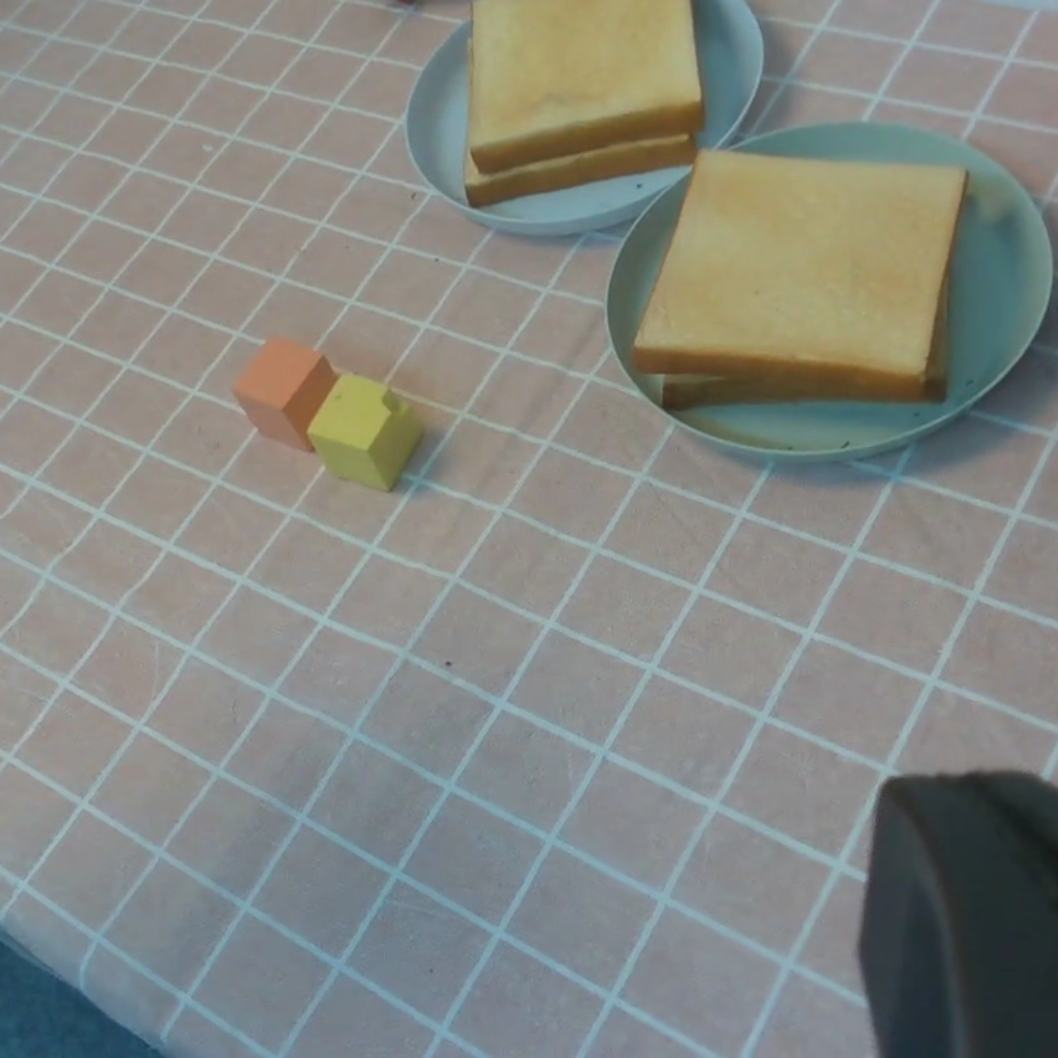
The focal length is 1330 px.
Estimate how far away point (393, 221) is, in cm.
71.4
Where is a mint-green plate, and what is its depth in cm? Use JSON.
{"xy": [1001, 254], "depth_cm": 58.9}
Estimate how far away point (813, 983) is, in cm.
45.9
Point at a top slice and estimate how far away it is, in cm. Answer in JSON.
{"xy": [584, 63], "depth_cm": 65.0}
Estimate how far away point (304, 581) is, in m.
0.61
